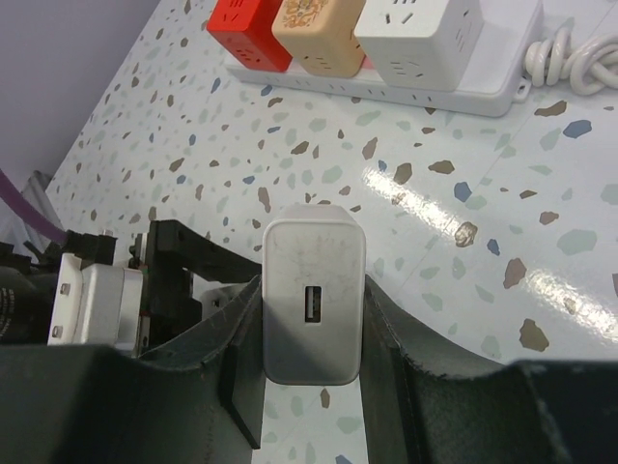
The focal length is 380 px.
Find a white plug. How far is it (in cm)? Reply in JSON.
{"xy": [311, 279], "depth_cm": 11.6}
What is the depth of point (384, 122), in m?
0.326
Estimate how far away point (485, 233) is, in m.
0.262
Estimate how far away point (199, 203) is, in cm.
42.4
